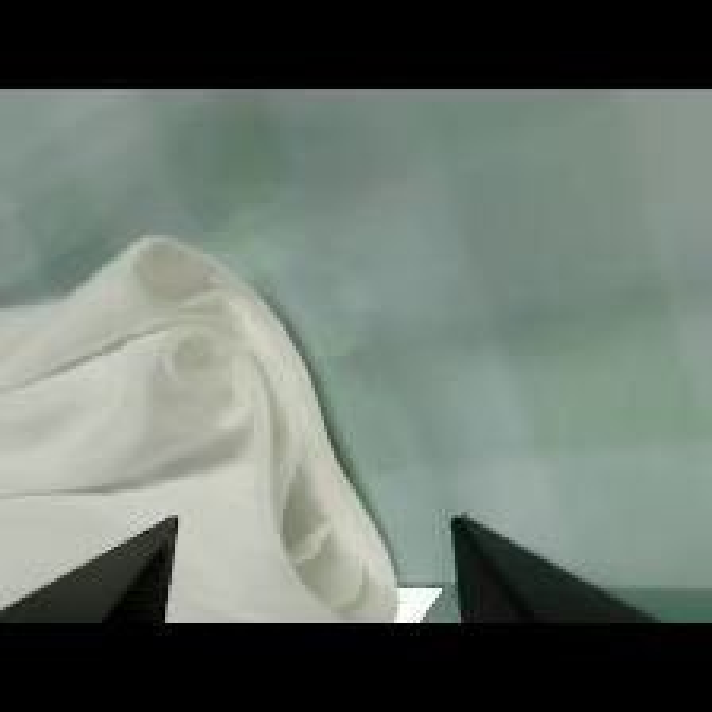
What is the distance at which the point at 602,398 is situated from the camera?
0.671 ft

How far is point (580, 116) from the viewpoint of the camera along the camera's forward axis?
6.89 inches

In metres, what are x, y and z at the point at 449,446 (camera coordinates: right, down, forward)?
(0.046, 0.017, 0.239)

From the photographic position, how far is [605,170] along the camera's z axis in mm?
178

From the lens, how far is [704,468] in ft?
0.651

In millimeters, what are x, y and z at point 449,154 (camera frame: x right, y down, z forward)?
(38, -65, 196)

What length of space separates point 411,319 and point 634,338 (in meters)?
0.064

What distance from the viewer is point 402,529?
26.5 centimetres

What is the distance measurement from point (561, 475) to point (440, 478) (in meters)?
0.041

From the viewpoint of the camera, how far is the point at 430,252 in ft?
0.695

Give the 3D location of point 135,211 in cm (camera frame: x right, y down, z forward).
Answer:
(-6.4, -6.7, 26.6)

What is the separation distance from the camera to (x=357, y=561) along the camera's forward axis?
0.928 feet

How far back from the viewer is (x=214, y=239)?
25.3cm

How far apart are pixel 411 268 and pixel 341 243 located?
0.024 meters

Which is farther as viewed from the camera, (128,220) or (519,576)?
(128,220)

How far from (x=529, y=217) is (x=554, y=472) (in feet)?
0.257

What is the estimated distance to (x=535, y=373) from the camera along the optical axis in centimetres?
21.2

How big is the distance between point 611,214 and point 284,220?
9.9 centimetres

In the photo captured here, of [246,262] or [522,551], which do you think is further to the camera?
[246,262]

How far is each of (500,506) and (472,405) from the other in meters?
0.037
